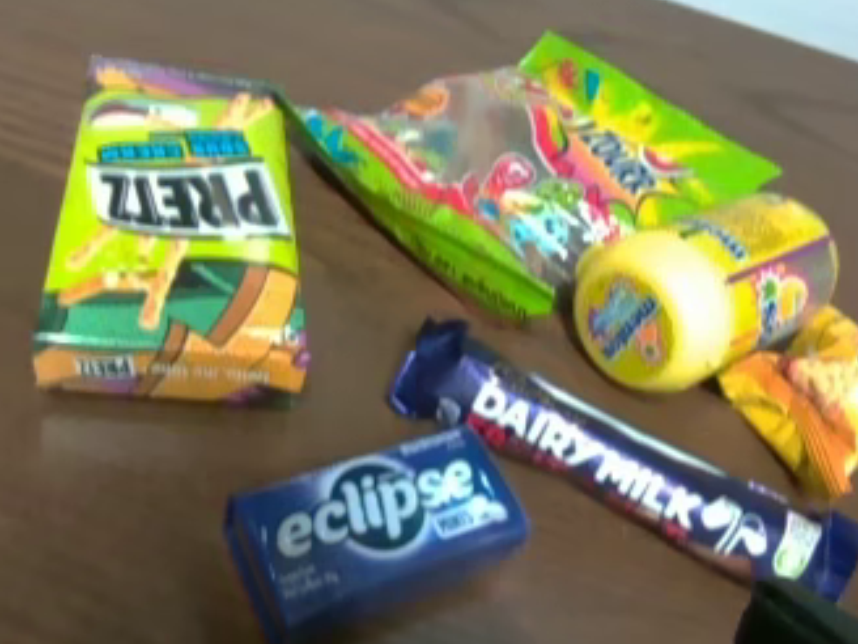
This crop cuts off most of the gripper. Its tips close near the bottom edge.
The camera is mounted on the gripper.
Does aligning the hand with the small yellow packet seen at [835, 399] involve moving right?
Yes.

